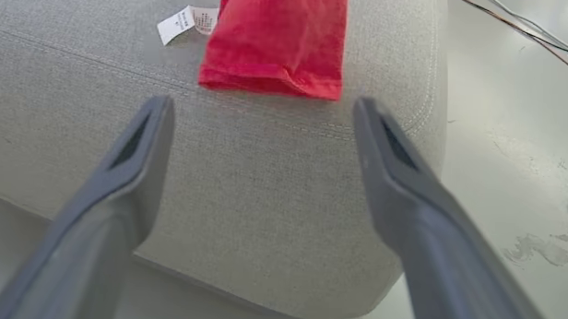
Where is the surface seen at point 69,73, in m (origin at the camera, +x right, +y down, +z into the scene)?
(-0.176, -0.070, 0.349)

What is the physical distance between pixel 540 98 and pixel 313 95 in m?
0.85

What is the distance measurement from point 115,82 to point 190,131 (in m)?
0.07

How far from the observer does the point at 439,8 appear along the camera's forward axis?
0.48 meters

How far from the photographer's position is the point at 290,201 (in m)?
0.36

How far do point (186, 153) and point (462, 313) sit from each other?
0.30 m

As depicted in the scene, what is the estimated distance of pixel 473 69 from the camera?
1.01 meters

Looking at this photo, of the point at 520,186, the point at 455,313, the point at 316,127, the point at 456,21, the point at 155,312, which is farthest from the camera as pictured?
the point at 456,21

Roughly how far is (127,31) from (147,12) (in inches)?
1.04

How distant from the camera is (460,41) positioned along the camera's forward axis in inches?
42.12

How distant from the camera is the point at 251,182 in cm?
35.5

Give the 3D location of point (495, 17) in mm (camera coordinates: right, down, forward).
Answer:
(572, -385, 1210)

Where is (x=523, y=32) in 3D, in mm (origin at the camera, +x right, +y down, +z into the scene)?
(619, -329, 1167)

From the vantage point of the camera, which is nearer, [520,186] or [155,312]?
[155,312]

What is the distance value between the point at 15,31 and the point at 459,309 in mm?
402

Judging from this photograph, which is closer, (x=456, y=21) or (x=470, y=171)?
(x=470, y=171)

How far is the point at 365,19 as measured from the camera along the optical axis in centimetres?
40.2

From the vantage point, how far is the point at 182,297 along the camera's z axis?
1.848 ft

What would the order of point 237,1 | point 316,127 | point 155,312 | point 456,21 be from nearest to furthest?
point 237,1, point 316,127, point 155,312, point 456,21

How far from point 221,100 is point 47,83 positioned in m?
0.15

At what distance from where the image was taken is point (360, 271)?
0.40m

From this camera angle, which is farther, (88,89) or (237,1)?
(88,89)

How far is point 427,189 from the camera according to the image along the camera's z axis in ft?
0.27
